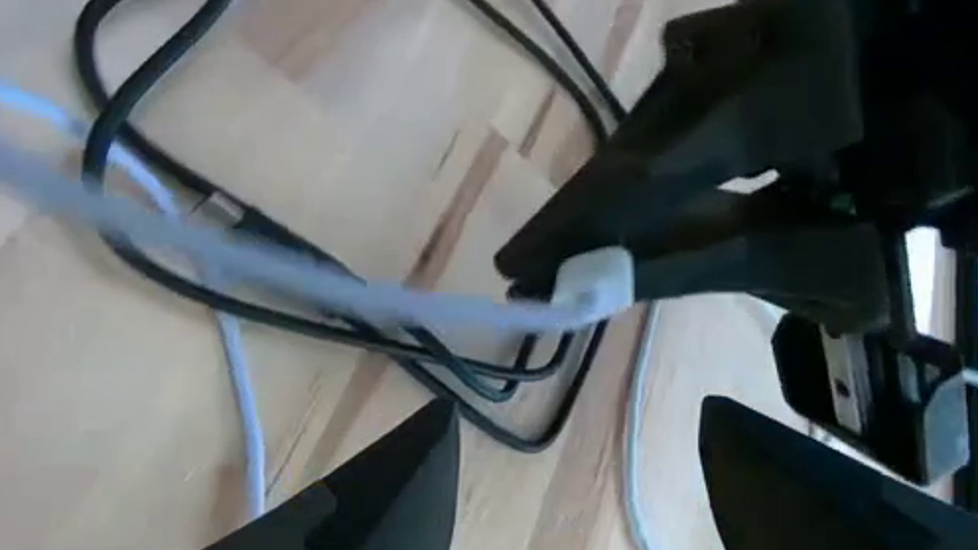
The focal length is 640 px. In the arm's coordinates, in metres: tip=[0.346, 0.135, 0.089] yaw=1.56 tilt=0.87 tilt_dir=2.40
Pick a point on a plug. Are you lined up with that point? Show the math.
Plug: at (588, 282)
Where the gripper would land if lowered vertically: (338, 446)
Offset right in the image ≈ 0.008 m
Offset up in the image ≈ 0.028 m
Image right, in the arm's axes = (cos(yaw), sin(yaw)) = (cos(1.56), sin(1.56)) = (0.011, 1.000)
Image up, in the arm's axes = (-sin(yaw), cos(yaw)) = (-1.000, 0.011)
Move = offset right × image right + offset up × image up = 0.008 × (0.011, 1.000) + 0.028 × (-1.000, 0.011) = (-0.028, 0.008) m
Goal = tip + move = (0.346, 0.135) + (-0.028, 0.008) = (0.318, 0.143) m
Length of the move = √((-0.028)² + 0.008²) = 0.029 m
Lined up (within 0.02 m)? 0.029 ≥ 0.02, so no
